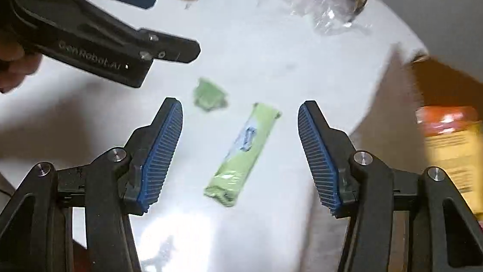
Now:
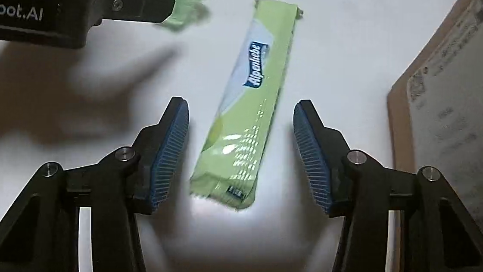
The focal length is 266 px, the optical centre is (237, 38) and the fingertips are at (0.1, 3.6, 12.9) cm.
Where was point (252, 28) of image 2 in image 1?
[250, 120]
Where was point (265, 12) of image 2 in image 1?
[259, 111]
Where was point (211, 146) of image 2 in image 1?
[219, 174]
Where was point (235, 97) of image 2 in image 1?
[235, 154]
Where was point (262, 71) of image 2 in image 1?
[251, 144]
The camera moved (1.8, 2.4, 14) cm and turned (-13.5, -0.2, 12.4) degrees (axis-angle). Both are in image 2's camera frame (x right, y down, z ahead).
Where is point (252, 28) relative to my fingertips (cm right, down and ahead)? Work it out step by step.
Same point in image 1: (250, 120)
Lens distortion: too large to triangulate
Estimated depth ≈ 16.7 cm
Right of the camera = (x - centre x) * depth / focal length = (252 - 237) * 16.7 / 266 = 0.9 cm
Down from the camera = (y - centre y) * depth / focal length = (28 - 38) * 16.7 / 266 = -0.6 cm
From the fingertips = (right, down, depth) - fingertips = (0.9, -0.6, 16.7) - (0.1, 3.6, 12.9) = (0.8, -4.2, 3.8) cm
Between the fingers? no
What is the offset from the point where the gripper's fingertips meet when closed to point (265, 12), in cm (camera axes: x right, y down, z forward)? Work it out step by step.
Same point in image 1: (259, 111)
Lens distortion: too large to triangulate
Estimated depth ≈ 17.5 cm
Right of the camera = (x - centre x) * depth / focal length = (265 - 237) * 17.5 / 266 = 1.8 cm
Down from the camera = (y - centre y) * depth / focal length = (12 - 38) * 17.5 / 266 = -1.7 cm
From the fingertips = (right, down, depth) - fingertips = (1.8, -1.7, 17.5) - (0.1, 3.6, 12.9) = (1.7, -5.3, 4.6) cm
Between the fingers? no
